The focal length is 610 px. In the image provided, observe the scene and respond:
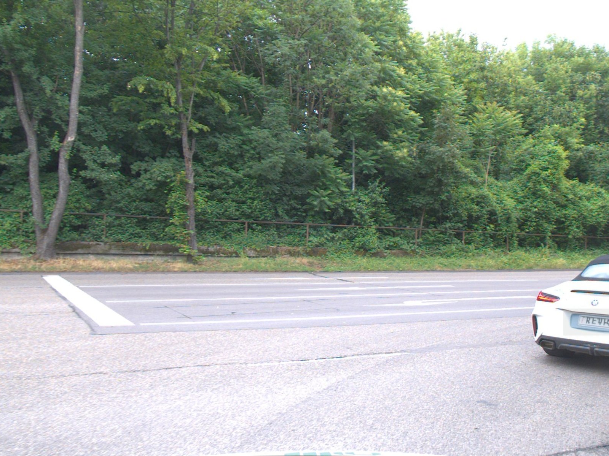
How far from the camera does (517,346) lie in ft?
28.2

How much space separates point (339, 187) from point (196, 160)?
5.86 metres

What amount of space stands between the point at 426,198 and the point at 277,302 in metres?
14.3

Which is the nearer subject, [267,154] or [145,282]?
[145,282]

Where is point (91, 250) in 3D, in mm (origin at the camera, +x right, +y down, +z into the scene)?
(-6842, 698, 19752)

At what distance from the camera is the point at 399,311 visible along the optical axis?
38.5ft

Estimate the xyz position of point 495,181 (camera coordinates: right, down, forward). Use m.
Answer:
(8.82, -2.06, 28.42)

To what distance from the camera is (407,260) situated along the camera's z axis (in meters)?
24.1

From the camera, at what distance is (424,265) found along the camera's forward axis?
78.2ft

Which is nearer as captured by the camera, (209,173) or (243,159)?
(209,173)

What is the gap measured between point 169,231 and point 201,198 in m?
1.86

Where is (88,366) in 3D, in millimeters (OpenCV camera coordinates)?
(-2313, 1419, 6586)

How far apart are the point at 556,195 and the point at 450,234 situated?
19.6 feet

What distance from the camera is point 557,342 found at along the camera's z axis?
272 inches

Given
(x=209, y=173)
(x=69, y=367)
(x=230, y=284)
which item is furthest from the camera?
(x=209, y=173)

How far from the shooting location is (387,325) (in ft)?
33.3

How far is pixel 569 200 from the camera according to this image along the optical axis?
29342 mm

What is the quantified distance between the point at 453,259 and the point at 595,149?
13.5 m

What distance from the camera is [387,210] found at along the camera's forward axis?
90.0 feet

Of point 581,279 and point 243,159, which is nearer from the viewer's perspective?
point 581,279

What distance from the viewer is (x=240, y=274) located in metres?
20.0

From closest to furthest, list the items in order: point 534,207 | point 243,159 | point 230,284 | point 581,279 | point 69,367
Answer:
point 69,367, point 581,279, point 230,284, point 243,159, point 534,207

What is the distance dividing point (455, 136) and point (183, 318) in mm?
18375
